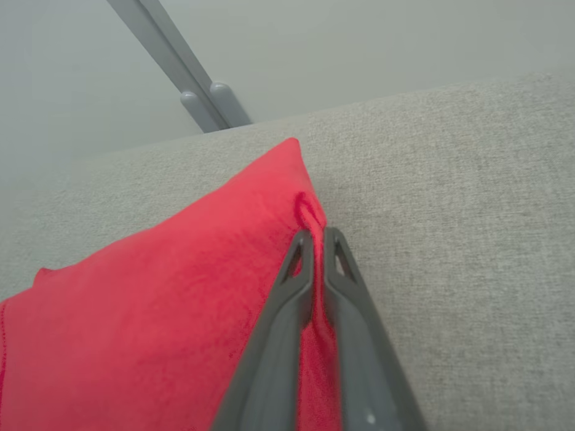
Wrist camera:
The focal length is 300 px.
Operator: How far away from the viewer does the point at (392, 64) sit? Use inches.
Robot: 19.5 in
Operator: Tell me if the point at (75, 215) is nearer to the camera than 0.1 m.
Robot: No
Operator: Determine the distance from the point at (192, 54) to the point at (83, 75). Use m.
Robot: 0.220 m
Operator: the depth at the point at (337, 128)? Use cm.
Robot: 22.5 cm
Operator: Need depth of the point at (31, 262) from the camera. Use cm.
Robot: 24.8 cm
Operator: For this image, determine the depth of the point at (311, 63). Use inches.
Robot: 20.0 in
